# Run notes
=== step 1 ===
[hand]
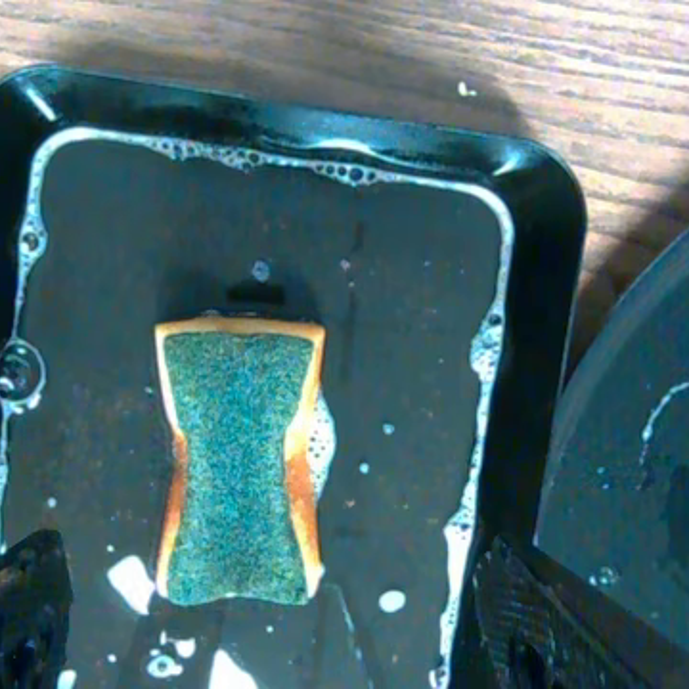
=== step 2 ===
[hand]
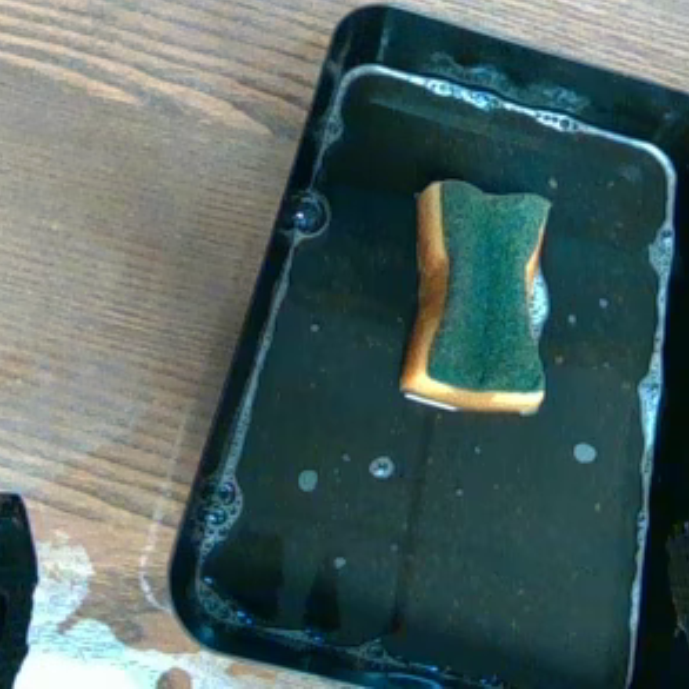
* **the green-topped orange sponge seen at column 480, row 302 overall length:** 9.1 cm
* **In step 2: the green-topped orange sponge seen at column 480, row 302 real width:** 4.8 cm
